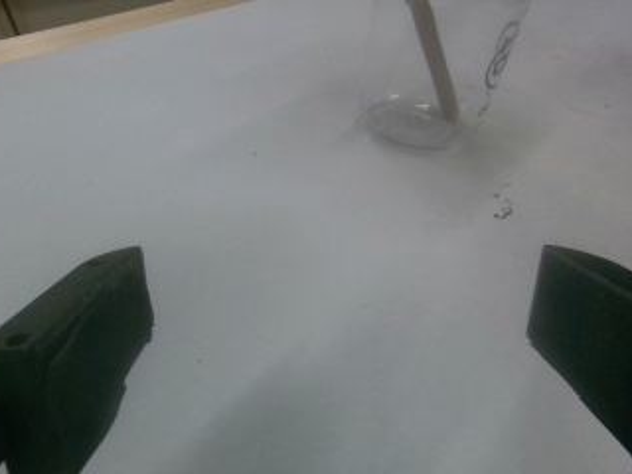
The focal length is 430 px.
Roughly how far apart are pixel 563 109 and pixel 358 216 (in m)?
0.183

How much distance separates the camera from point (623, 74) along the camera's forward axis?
333mm

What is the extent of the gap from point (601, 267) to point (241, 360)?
11.1 cm

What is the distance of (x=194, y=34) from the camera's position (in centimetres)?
33.4

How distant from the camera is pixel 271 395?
14.2cm

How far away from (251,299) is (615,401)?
0.121m

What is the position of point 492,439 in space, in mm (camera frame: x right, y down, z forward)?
(56, 65, 138)

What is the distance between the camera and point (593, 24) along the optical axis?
15.81 inches

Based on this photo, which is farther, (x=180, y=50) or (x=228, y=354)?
(x=180, y=50)

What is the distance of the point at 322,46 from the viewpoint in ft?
1.095

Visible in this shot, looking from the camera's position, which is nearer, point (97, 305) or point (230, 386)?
point (97, 305)

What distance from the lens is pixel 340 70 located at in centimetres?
30.8

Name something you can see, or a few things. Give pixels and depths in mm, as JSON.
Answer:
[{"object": "cup", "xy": [431, 79], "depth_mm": 217}]

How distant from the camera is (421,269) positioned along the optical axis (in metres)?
0.185

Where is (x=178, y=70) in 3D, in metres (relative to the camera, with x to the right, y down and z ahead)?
(-0.095, -0.116, 0.292)

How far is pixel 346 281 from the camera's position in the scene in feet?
0.582

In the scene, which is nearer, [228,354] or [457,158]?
[228,354]

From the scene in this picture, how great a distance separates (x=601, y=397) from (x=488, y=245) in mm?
127
